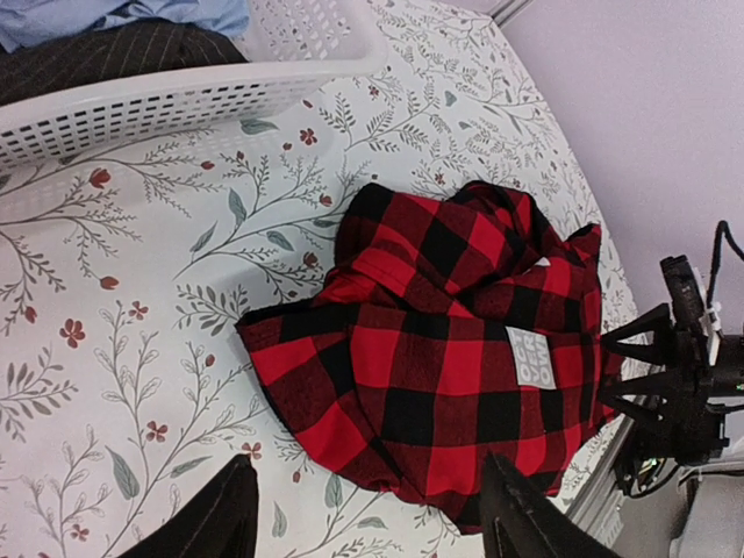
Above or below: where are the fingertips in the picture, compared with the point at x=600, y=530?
Above
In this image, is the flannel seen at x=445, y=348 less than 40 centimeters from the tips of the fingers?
Yes
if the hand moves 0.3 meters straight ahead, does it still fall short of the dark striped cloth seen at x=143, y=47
No
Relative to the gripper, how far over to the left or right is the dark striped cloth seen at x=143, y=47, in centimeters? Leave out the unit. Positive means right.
-13.9
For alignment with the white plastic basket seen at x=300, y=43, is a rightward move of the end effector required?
No
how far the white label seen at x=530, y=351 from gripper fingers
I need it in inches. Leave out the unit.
10.2
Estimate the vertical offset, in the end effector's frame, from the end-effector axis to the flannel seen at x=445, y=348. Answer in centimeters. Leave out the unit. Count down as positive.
6.9
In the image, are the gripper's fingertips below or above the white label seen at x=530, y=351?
Below
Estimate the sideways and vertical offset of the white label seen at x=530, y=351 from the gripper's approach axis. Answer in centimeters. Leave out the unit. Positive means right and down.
13.6, 10.7
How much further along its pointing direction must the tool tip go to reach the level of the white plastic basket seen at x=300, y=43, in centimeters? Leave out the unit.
26.9
